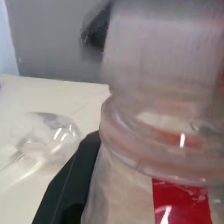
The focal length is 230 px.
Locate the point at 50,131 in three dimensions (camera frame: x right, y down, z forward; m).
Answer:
(-0.081, 0.025, 0.315)

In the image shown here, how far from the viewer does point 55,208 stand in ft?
0.20

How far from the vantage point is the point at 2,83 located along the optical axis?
26.55 inches

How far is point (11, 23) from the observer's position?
0.76 m

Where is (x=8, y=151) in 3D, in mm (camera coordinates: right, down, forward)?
(-153, 59, 357)

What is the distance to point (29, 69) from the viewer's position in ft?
2.66

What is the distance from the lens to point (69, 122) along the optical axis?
1.045 feet

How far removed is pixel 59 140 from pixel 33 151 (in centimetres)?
3.7

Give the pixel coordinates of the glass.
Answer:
(46, 137)

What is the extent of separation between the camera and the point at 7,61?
789 mm

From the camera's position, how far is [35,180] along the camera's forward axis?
0.30m

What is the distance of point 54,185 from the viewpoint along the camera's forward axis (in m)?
0.07
